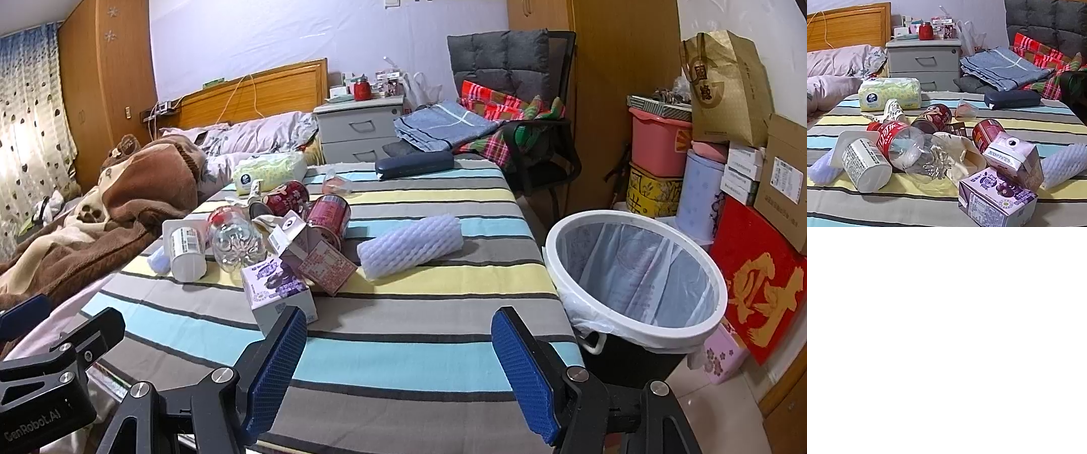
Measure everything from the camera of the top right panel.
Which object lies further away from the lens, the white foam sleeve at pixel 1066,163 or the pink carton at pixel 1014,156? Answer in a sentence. The white foam sleeve is farther.
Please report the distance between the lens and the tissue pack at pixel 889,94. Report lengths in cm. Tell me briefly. About 53.3 centimeters.
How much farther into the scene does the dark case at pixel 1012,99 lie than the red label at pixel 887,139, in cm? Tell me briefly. Just about 25.4 centimeters.
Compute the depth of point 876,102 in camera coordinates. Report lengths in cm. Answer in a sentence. The depth is 53.4 centimeters.
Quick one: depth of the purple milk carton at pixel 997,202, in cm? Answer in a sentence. I'd say 22.7 centimeters.
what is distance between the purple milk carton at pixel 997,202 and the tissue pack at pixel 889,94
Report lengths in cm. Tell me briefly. Looks like 37.1 centimeters.
